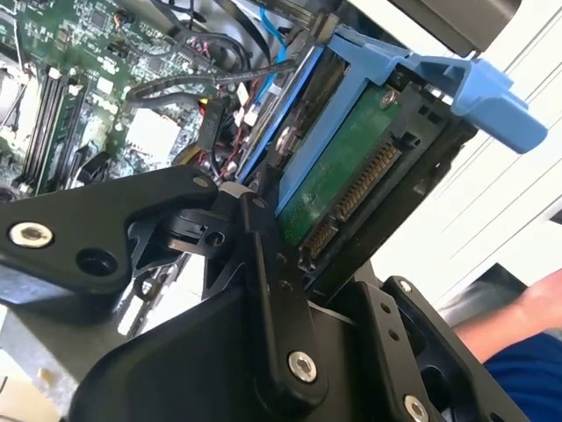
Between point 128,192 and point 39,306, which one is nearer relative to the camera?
point 39,306

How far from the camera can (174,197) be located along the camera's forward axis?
0.312 feet

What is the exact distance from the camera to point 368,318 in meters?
0.092

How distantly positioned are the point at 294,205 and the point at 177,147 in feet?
0.913

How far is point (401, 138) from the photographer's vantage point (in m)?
0.090

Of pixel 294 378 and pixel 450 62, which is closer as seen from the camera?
pixel 294 378

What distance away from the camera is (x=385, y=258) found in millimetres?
449

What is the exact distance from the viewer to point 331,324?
9.2 centimetres

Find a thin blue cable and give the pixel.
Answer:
(277, 60)

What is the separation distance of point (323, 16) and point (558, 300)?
0.640 metres

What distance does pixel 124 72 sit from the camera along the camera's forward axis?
1.105ft

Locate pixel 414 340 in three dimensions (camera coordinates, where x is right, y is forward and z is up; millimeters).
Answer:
(42, 107, -41)

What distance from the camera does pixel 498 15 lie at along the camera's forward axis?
0.555 ft

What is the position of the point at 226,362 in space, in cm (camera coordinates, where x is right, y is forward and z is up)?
(-1.0, 6.7, -3.0)

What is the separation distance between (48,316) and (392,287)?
0.097 meters

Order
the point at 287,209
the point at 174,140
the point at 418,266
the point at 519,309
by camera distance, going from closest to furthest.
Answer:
the point at 287,209, the point at 174,140, the point at 418,266, the point at 519,309

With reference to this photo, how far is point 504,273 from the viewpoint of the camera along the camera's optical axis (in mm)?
611

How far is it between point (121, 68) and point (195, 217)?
0.301 metres
